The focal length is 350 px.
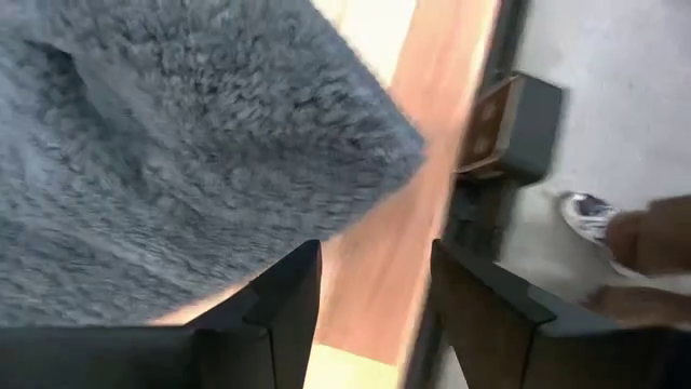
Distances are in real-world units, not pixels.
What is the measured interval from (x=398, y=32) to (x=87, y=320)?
0.210m

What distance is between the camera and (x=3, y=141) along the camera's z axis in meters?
0.134

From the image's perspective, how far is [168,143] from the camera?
141 millimetres

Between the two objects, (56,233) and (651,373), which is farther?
(56,233)

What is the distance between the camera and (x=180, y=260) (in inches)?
5.99

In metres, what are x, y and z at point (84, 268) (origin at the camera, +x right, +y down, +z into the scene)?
(-0.112, 0.030, 0.146)

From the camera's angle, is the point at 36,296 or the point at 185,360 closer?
the point at 185,360

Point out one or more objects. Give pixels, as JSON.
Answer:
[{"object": "shoe", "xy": [588, 214]}]

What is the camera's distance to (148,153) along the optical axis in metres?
0.143

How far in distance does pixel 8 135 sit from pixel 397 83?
175 mm

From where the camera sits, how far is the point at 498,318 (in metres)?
0.069

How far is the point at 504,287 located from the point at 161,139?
0.135 metres

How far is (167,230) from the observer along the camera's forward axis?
150 mm

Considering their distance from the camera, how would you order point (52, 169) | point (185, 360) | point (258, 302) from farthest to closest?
1. point (52, 169)
2. point (258, 302)
3. point (185, 360)

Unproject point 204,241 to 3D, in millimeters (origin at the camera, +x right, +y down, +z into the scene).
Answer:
(-63, 19, 152)

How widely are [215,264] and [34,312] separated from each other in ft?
0.247

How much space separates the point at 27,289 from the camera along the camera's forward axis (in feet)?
0.468

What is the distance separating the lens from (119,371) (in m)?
0.036
